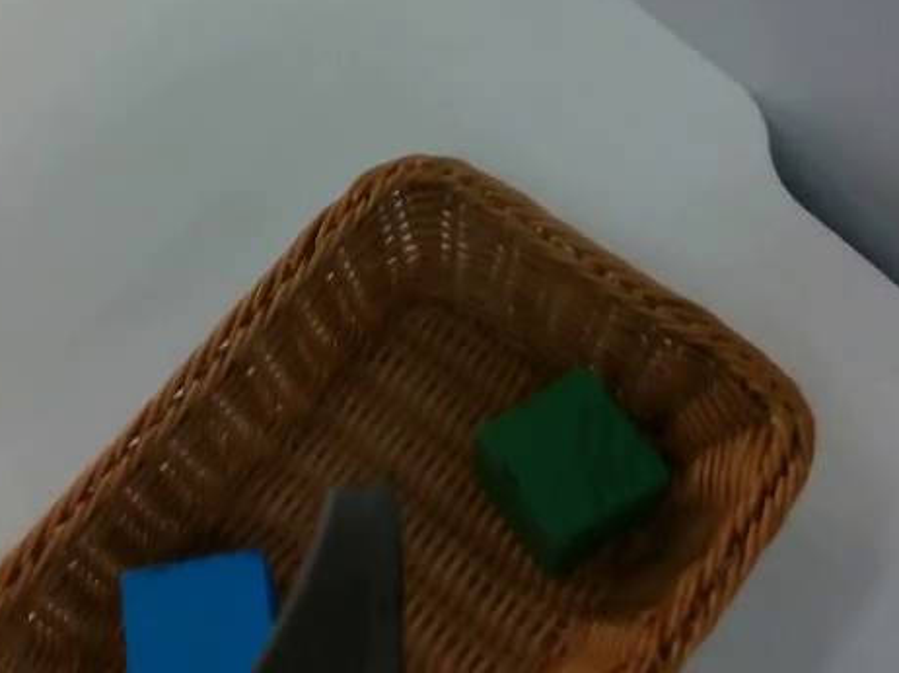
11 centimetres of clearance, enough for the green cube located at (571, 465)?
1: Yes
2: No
1
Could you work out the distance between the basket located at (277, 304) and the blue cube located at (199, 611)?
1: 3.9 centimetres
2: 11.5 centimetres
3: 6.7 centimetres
2
